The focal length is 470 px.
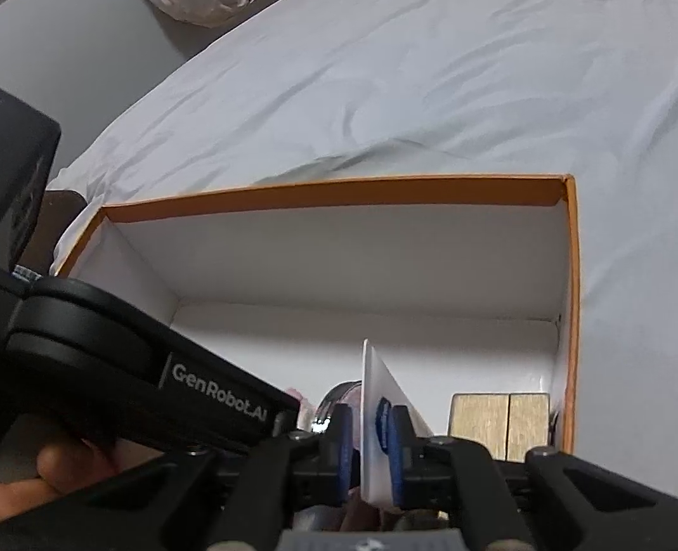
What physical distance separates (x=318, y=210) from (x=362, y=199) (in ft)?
0.08

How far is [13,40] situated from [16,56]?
0.06 metres

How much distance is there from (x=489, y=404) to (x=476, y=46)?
0.44m

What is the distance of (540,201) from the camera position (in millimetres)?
189

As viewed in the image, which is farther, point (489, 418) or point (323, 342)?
point (323, 342)

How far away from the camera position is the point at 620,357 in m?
0.22

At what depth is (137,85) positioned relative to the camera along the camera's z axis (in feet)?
4.92

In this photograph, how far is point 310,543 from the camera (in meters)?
0.06

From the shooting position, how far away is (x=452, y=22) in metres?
0.56

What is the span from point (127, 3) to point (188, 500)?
1.78 m

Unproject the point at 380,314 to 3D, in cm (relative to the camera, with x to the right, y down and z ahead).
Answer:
(2.4, 2.2, 27.8)

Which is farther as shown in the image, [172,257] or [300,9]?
[300,9]

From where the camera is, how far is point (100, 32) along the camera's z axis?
132.5 centimetres

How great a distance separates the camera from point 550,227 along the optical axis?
0.647ft

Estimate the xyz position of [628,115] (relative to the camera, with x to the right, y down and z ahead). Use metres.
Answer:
(0.248, -0.144, 0.346)

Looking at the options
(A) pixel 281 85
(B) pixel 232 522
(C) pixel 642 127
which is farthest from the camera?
(A) pixel 281 85

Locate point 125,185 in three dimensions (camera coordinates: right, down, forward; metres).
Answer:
(-0.237, -0.102, 0.490)

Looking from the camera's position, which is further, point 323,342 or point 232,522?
point 323,342

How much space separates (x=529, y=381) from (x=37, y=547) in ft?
0.74

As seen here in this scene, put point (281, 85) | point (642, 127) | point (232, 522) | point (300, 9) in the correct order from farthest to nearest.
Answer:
point (300, 9)
point (281, 85)
point (642, 127)
point (232, 522)

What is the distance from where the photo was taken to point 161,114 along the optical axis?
622mm

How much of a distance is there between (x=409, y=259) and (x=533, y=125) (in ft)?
0.70

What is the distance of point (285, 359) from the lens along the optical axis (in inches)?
10.85
